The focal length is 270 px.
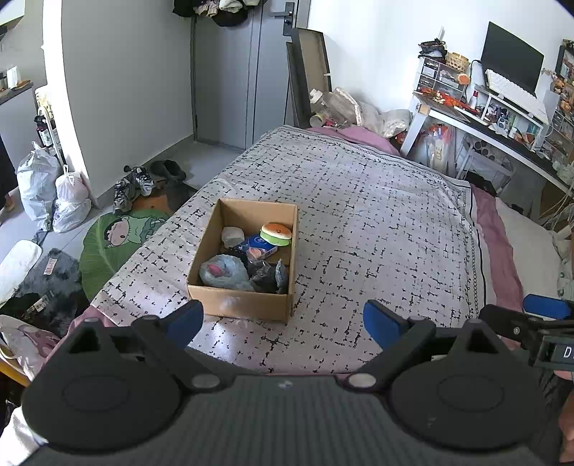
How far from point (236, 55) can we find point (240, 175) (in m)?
1.09

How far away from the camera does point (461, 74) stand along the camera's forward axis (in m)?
0.78

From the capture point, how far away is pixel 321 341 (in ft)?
1.27

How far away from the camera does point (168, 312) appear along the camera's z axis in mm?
401

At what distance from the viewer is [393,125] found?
965mm

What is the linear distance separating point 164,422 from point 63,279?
1.23m

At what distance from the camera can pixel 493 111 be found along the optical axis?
78.1 cm

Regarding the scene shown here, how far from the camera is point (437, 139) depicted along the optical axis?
1.02 metres

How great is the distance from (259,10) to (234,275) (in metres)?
1.45

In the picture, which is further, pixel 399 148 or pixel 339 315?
pixel 399 148

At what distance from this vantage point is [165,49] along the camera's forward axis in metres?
1.14

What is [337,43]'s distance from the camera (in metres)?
1.04

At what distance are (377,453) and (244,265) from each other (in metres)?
0.43

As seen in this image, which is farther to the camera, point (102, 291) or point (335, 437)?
point (102, 291)

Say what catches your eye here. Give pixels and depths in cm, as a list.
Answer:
- burger-shaped plush (275,233): 47.0 cm
- patterned bedspread (377,222): 58.7 cm
- cardboard box (248,258): 45.8 cm

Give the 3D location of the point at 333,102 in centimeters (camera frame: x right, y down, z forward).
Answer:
(21.0, -58.5, 102.3)

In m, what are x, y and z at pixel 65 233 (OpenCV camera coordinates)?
(-1.134, -0.033, 1.044)
